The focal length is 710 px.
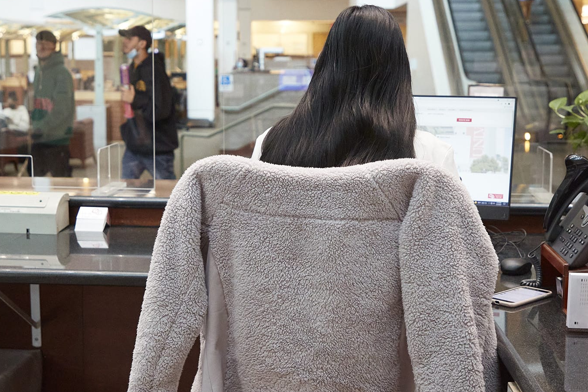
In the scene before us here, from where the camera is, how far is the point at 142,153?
335 cm

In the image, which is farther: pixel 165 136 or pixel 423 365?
pixel 165 136

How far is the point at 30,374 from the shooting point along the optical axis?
235 cm

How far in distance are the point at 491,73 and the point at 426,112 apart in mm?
3490

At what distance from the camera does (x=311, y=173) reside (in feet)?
3.66

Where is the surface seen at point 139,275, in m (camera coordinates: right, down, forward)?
(-0.41, 0.21, 1.89)

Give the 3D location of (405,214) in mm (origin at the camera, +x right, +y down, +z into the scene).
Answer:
(176, 28, 1140)

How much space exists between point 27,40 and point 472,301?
3.21m

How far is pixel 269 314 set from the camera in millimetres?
1205

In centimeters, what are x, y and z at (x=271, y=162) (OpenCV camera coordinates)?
(-4, -7, 138)

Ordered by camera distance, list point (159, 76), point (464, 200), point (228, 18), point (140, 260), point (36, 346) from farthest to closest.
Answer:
point (228, 18)
point (159, 76)
point (36, 346)
point (140, 260)
point (464, 200)

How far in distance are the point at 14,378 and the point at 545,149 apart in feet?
8.81

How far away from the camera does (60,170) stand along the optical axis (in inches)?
144

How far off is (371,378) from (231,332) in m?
0.25

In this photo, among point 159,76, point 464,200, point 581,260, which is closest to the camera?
point 464,200

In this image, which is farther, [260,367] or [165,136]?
[165,136]

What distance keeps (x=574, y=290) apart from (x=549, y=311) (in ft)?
0.52

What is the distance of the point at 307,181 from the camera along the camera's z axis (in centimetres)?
111

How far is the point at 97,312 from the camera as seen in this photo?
2556 mm

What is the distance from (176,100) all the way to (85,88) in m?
0.88

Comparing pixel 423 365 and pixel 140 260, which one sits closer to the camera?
pixel 423 365

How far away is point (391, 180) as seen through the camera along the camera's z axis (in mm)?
1110

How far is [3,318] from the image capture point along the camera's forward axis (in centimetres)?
257
